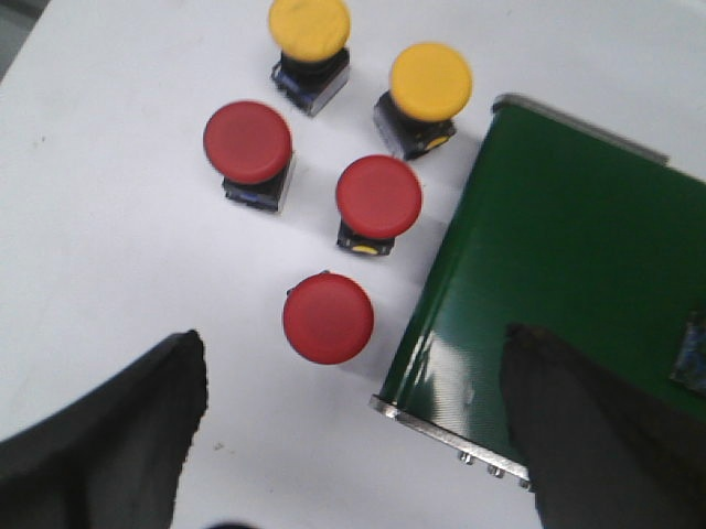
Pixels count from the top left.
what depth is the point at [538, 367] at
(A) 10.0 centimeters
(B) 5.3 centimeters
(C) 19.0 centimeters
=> A
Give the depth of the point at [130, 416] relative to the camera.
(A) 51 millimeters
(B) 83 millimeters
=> B
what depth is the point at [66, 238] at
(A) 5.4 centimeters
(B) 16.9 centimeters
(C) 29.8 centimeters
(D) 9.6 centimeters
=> C
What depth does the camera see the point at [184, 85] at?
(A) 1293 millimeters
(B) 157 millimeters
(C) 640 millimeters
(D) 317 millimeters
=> D
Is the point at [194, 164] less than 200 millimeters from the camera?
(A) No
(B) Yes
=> A
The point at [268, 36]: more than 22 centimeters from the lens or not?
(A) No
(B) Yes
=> B
